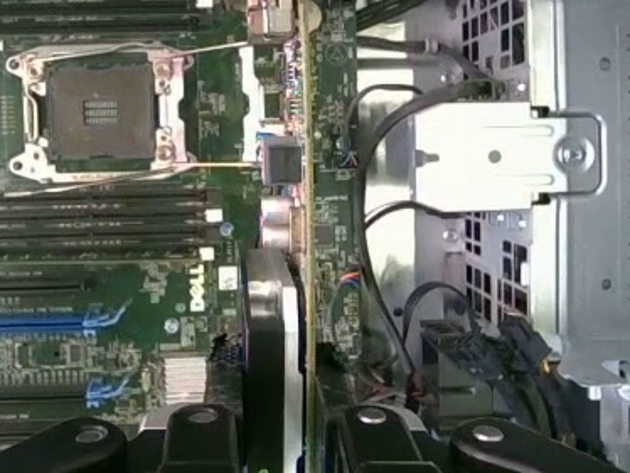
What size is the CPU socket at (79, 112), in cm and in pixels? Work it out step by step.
Real span ≈ 8.6 cm
Edges: (23, 113), (178, 111)
Apparent span = √((178 - 23)² + (113 - 111)²) = 155 px
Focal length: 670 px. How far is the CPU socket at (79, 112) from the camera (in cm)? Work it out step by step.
Depth = focal length · real span / apparent span = 670 · 8.6 / 155 = 37.2 cm
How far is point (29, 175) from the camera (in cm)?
36.6
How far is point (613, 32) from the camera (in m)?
0.30
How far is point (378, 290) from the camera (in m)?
0.36
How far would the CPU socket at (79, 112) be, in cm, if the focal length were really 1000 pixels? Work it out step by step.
Depth = focal length · real span / apparent span = 1000 · 8.6 / 155 = 55.5 cm
